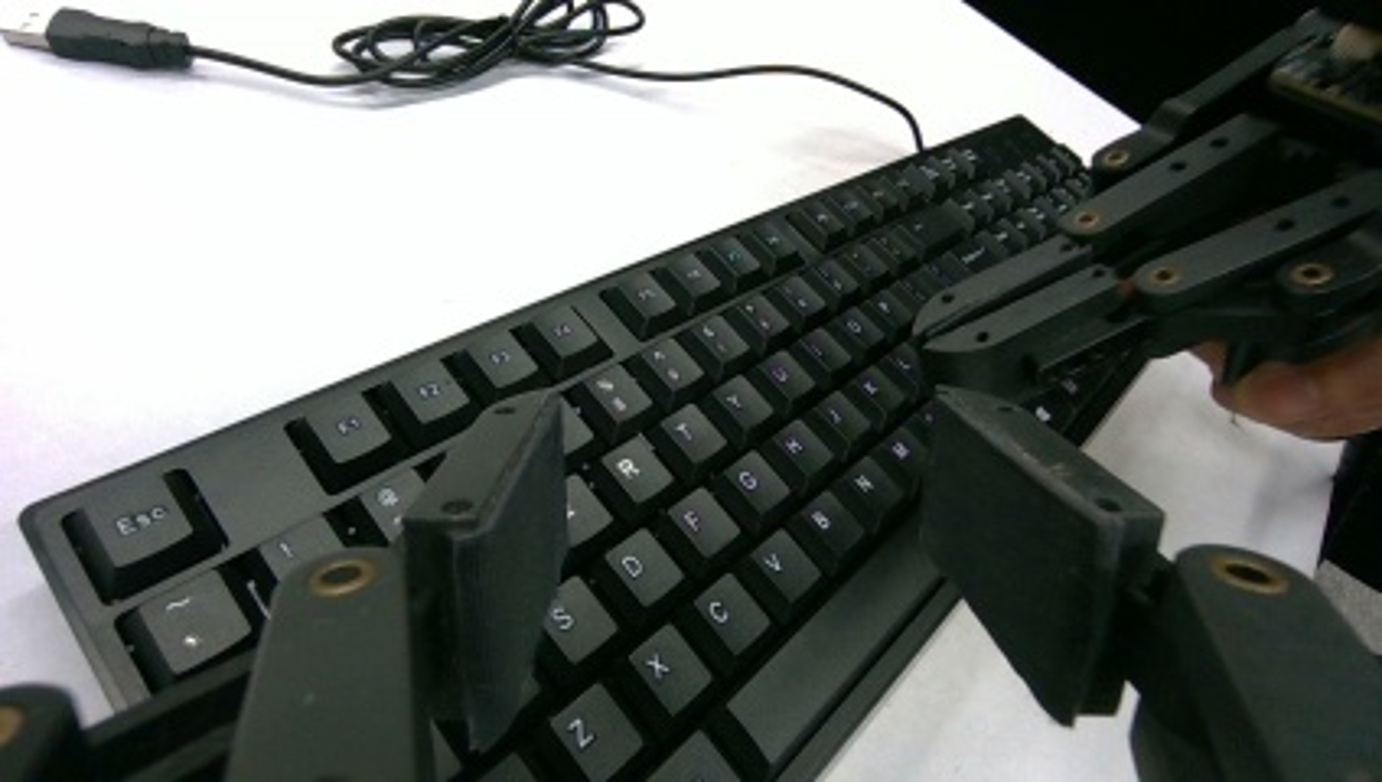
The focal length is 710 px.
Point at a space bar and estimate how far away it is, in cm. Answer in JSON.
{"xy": [770, 718], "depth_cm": 14.3}
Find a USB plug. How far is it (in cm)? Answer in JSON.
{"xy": [83, 37], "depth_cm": 21.0}
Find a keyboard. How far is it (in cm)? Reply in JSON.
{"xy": [751, 604], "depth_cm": 15.5}
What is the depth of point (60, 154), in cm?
19.2
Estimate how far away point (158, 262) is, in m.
0.181
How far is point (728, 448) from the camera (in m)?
0.177
